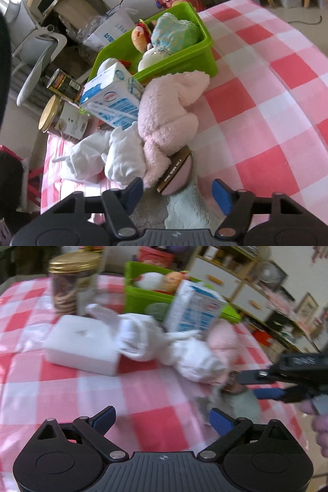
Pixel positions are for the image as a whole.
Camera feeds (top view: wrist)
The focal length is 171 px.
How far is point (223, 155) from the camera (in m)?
0.190
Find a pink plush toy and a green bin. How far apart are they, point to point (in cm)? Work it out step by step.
Pink plush toy: at (166, 111), depth: about 17.5 cm
Green bin: at (194, 63), depth: about 21.0 cm
Difference in the image plane: about 8.0 cm
Depth difference = 21.0 - 17.5 = 3.5 cm
Straight-line distance = sqrt(difference in the image plane^2 + depth difference^2) = sqrt(8.0^2 + 3.5^2) = 8.7 cm
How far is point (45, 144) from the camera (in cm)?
128.2
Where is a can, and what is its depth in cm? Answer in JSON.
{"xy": [64, 85], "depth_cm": 31.5}
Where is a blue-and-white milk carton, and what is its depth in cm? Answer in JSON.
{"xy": [113, 99], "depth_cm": 19.3}
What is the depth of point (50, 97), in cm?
126.5
